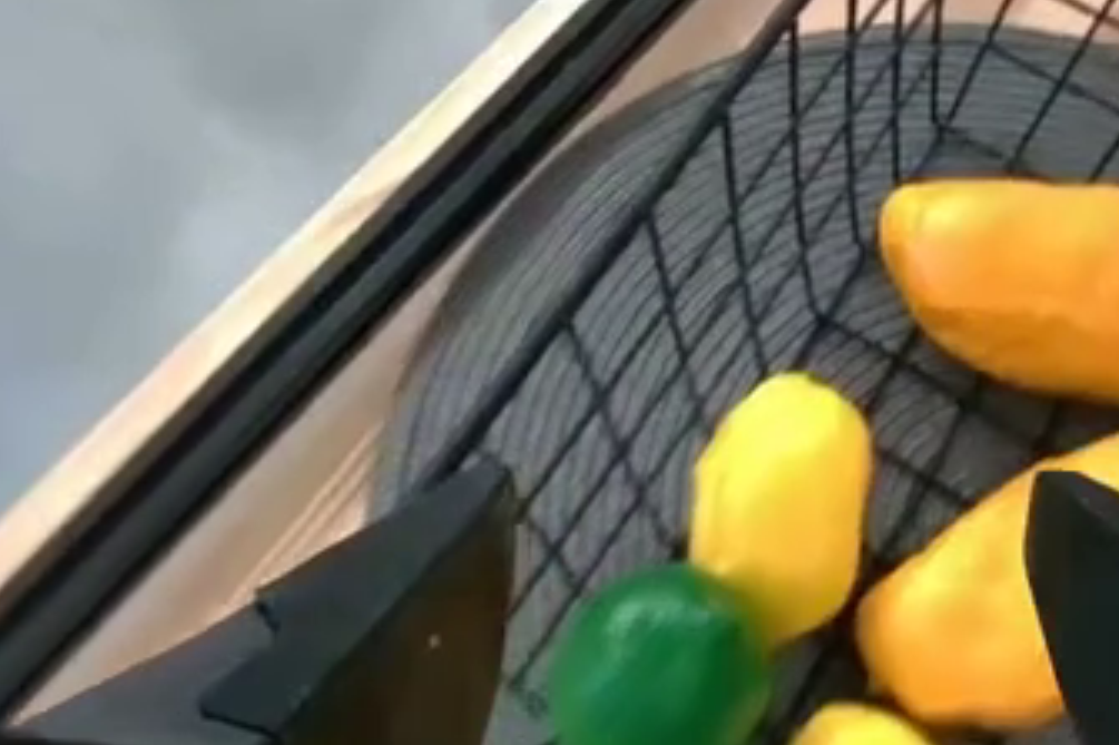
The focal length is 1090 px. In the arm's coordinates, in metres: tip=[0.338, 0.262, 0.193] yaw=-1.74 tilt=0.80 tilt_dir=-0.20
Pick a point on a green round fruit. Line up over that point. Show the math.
Green round fruit: pixel (659, 679)
Where the gripper would land: (728, 705)
Gap right in the picture: about -0.015 m
Gap up in the picture: about 0.005 m
Picture right, in the arm's axes = (cos(yaw), sin(yaw)) = (cos(-1.74), sin(-1.74)) = (-0.168, -0.986)
Picture up, in the arm's axes = (-sin(yaw), cos(yaw)) = (0.986, -0.168)
Move = gap right * picture right + gap up * picture up = -0.015 * (-0.168, -0.986) + 0.005 * (0.986, -0.168) = (0.007, 0.014) m
Target = tip + move = (0.338, 0.262) + (0.007, 0.014) = (0.345, 0.276) m
Length of the move = sqrt(0.007^2 + 0.014^2) = 0.016 m
Lined up before moving (within 0.02 m)? 0.016 < 0.02, so yes
